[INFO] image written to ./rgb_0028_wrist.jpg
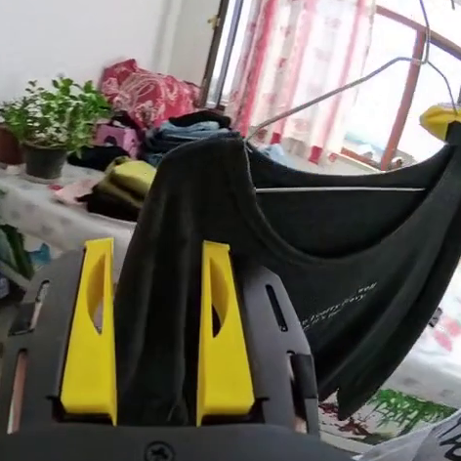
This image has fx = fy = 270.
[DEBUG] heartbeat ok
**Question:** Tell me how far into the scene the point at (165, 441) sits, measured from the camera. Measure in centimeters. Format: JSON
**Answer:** {"estimate_cm": 4.5}

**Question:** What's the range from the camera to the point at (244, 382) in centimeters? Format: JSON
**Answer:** {"estimate_cm": 6.7}

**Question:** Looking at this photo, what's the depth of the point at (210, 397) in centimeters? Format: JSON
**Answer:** {"estimate_cm": 6.2}

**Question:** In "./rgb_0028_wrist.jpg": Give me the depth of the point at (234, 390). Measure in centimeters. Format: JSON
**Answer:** {"estimate_cm": 6.5}

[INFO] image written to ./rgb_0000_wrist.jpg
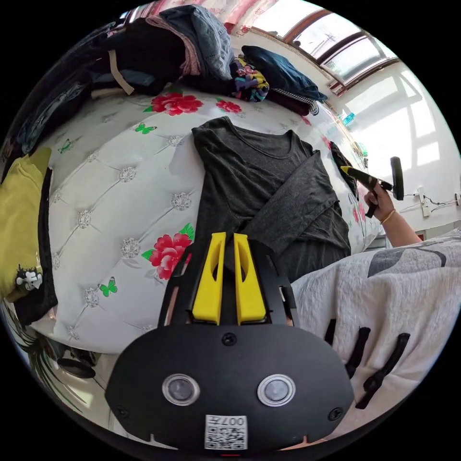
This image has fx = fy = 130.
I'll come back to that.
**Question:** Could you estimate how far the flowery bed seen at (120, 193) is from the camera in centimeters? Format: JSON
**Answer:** {"estimate_cm": 19.2}

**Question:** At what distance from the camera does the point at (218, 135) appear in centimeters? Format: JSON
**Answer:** {"estimate_cm": 27.7}

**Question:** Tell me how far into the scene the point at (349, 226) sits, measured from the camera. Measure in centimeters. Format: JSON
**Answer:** {"estimate_cm": 45.5}

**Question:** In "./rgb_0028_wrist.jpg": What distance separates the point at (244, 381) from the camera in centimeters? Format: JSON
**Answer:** {"estimate_cm": 6.8}

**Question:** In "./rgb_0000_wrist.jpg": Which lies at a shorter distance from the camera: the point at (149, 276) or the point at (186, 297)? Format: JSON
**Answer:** {"estimate": "point at (186, 297)"}

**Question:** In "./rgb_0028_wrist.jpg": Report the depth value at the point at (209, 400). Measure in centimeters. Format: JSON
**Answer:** {"estimate_cm": 6.1}

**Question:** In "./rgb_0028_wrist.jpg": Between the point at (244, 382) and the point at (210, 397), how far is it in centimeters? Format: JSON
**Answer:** {"estimate_cm": 1.0}

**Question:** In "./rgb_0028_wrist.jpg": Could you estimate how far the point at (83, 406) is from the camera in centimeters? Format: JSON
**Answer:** {"estimate_cm": 5.2}

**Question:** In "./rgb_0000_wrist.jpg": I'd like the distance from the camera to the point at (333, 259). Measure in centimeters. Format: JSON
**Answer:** {"estimate_cm": 35.3}

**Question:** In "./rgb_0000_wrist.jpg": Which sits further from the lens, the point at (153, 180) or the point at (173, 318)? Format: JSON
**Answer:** {"estimate": "point at (153, 180)"}

